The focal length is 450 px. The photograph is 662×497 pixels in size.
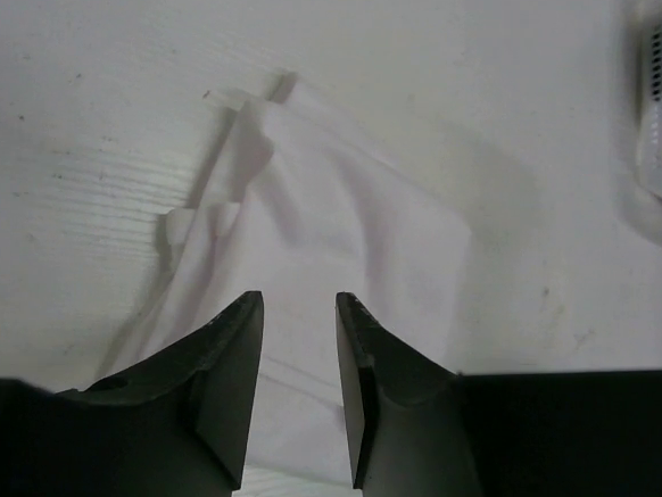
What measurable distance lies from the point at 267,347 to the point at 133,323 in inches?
2.65

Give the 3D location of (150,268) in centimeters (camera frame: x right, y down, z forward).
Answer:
(-7.8, 0.9, 18.9)

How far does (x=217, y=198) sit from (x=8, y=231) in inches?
3.37

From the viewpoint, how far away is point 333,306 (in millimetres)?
250

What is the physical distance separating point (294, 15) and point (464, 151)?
161mm

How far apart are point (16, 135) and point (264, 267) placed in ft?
0.39

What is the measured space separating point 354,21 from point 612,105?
393mm

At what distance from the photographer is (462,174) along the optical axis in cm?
33.1

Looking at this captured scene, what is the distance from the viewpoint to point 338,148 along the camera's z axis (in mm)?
257

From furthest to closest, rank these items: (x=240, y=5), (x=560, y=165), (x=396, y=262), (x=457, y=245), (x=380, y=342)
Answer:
(x=560, y=165), (x=457, y=245), (x=396, y=262), (x=240, y=5), (x=380, y=342)

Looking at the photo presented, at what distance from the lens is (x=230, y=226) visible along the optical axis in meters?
0.21

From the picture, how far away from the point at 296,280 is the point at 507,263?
0.680ft

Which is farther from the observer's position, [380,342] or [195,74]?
[195,74]

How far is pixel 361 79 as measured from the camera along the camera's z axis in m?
0.27

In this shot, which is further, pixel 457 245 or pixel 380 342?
pixel 457 245

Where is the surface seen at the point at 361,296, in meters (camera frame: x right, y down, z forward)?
(0.018, 0.028, 0.263)

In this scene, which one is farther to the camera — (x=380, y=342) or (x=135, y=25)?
(x=135, y=25)

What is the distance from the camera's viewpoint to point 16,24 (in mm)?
162

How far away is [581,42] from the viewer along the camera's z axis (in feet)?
1.55

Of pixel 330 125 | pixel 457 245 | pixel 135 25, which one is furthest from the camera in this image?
pixel 457 245

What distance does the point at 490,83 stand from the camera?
36.2 centimetres

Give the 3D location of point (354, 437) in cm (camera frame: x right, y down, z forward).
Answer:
(0.5, 4.0, 9.4)

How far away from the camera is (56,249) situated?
0.546 ft
